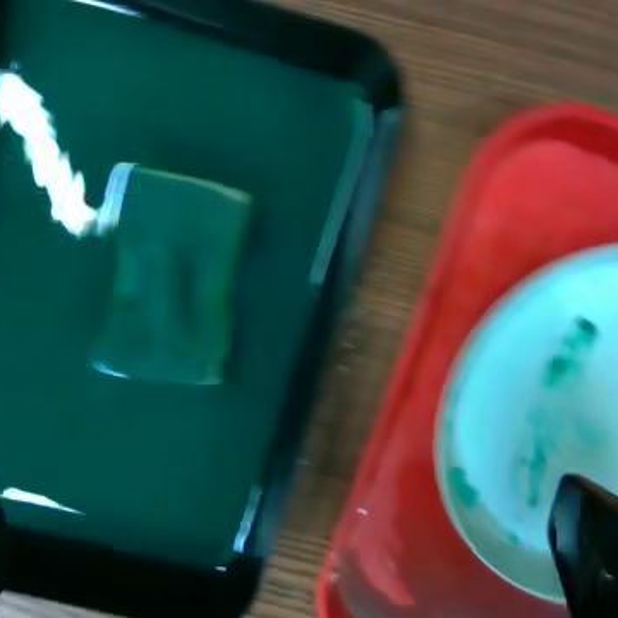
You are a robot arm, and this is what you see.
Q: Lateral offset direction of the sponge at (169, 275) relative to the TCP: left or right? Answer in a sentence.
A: In this image, the sponge at (169, 275) sits on the gripper's left.
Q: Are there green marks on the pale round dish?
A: Yes, there are green smears and spots on it.
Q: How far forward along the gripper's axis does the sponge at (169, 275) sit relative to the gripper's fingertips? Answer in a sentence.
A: Looking down the gripper's axis, the fingertips are behind the sponge at (169, 275) by 155 millimetres.
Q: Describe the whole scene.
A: Two trays sit side by side on a brown wood-grain surface. The dark one on the left holds green liquid with a soft-looking rectangular item in it, and the red one on the right holds a pale round dish with green smears. A black object pokes in at the lower right edge, and the picture is somewhat blurry.
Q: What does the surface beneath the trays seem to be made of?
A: Wood, or something with a wood-grain look
